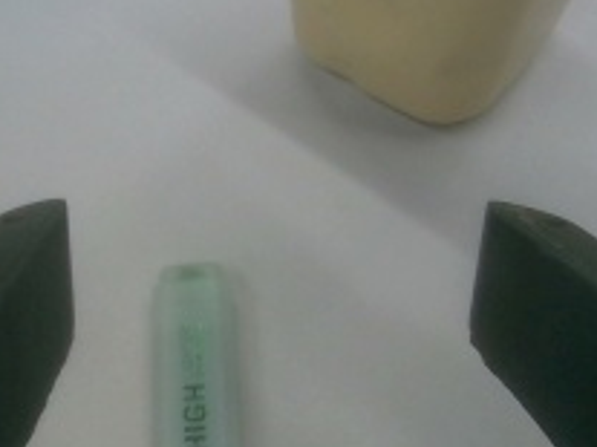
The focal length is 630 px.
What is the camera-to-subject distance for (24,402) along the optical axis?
2.96 inches

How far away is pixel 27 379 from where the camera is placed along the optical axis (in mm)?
77

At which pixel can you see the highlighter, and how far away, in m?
(191, 413), 0.175 m

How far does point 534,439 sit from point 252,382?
81mm

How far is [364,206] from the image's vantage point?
22.6cm

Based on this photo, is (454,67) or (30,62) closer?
(454,67)

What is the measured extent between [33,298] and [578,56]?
0.243 m

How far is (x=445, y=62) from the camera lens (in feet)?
0.665

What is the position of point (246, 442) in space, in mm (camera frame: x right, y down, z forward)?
(-16, 64, 186)

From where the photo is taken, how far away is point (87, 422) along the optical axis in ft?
0.615

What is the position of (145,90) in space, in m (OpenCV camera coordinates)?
(-0.064, -0.055, 0.251)

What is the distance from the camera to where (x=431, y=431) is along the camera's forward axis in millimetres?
189

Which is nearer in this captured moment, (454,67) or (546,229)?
(546,229)

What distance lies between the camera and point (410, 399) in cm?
19.4

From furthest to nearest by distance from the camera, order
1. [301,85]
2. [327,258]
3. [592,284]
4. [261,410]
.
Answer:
[301,85]
[327,258]
[261,410]
[592,284]

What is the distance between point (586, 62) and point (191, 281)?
0.178m

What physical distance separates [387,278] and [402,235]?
1.7cm

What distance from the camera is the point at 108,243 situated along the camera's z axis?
21.7cm
